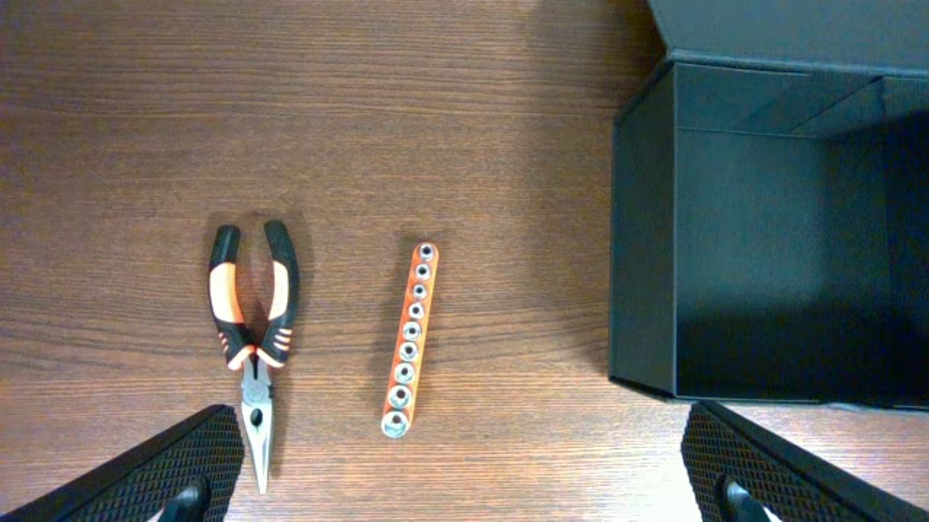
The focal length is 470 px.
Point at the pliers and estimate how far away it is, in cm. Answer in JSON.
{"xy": [250, 357], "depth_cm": 28.8}
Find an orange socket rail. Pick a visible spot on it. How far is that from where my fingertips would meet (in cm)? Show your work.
Where the fingertips would meet: at (460, 428), depth ≈ 9.5 cm
Orange socket rail: at (421, 282), depth ≈ 30.1 cm
Forward = object depth − fingertip depth = 30.1 − 9.5 = 20.6 cm
Right of the fingertips ≈ -2.7 cm
Down from the fingertips ≈ -2.1 cm
Straight-line distance = √(forward² + right² + down²) = √(20.6² + (-2.7)² + (-2.1)²) = 20.9 cm
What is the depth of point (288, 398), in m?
0.30
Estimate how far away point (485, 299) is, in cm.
31.3
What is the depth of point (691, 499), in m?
0.30
